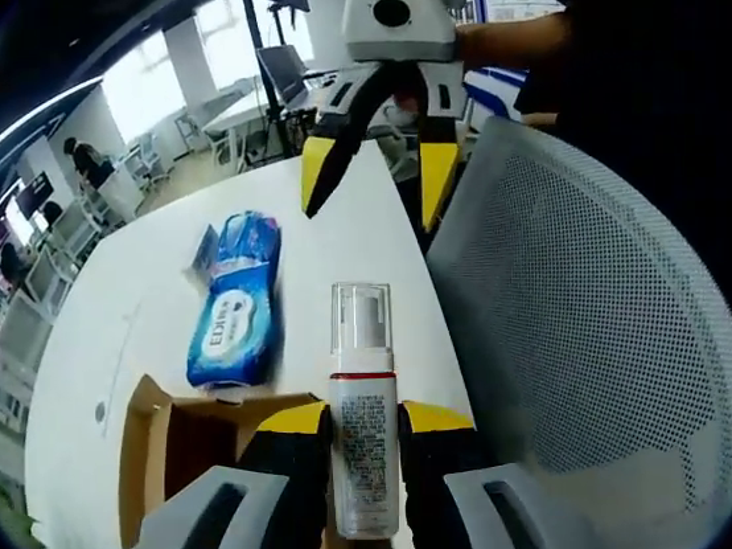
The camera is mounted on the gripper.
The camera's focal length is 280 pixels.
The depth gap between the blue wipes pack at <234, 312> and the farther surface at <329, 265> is 78 mm.
